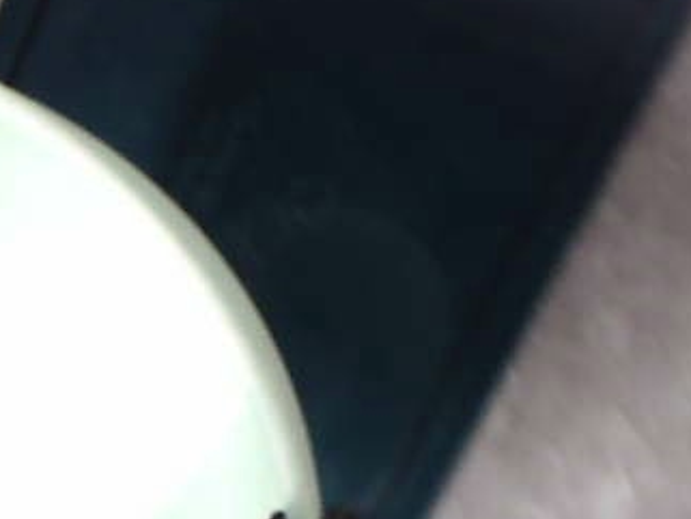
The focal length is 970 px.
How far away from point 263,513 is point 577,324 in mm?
126

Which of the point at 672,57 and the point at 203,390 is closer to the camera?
the point at 203,390

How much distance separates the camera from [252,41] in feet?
0.819

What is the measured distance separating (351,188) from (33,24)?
9.6 cm

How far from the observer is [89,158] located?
0.338 feet

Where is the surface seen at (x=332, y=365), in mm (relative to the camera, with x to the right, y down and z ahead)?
(-3, 27, 245)

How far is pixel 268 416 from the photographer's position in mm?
108

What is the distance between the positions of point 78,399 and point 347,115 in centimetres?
11.4

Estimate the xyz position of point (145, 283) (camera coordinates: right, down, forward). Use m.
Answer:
(-0.030, 0.004, 0.146)

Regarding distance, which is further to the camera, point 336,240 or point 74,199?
point 336,240

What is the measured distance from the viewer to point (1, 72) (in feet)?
0.854

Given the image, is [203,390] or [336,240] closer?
[203,390]

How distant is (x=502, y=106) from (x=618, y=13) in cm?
3.3

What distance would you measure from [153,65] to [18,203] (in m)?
0.116

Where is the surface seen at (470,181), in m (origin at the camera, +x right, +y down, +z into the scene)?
(0.030, -0.019, 0.240)

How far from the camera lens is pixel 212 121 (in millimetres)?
251

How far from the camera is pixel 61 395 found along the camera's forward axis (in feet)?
0.524

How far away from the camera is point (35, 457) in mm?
162

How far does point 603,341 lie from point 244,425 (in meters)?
0.124

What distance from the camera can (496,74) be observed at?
0.239 m

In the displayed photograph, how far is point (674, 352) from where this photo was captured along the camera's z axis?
0.235 m
